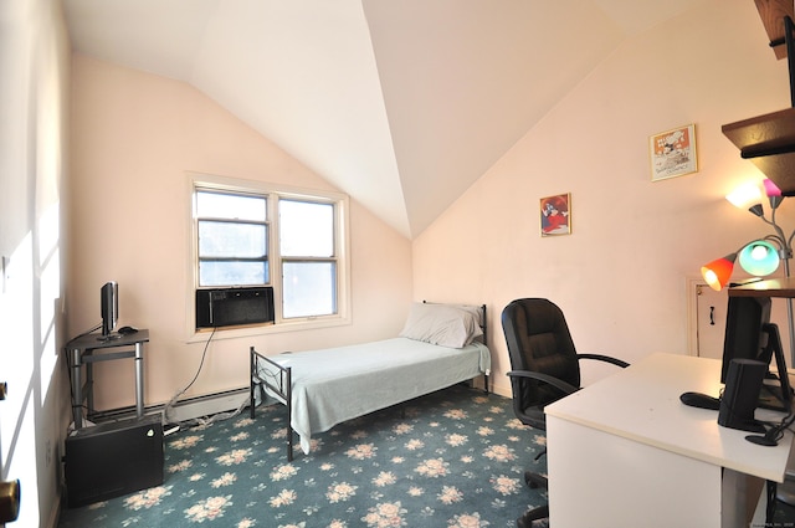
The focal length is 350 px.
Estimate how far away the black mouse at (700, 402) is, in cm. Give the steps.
Edge pixels: (679, 397), (720, 404)
Physical size: about 15.9 cm
Apparent size = sqrt((720 - 679)^2 + (404 - 397)^2) = 42 px
Depth = focal length * physical size / apparent size = 350 * 15.9 / 42 = 132.5 cm
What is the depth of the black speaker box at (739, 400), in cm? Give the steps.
Edge pixels: (741, 358), (741, 430)
Physical size: about 23.6 cm
Apparent size = 430 - 358 = 72 px
Depth = focal length * physical size / apparent size = 350 * 23.6 / 72 = 114.7 cm
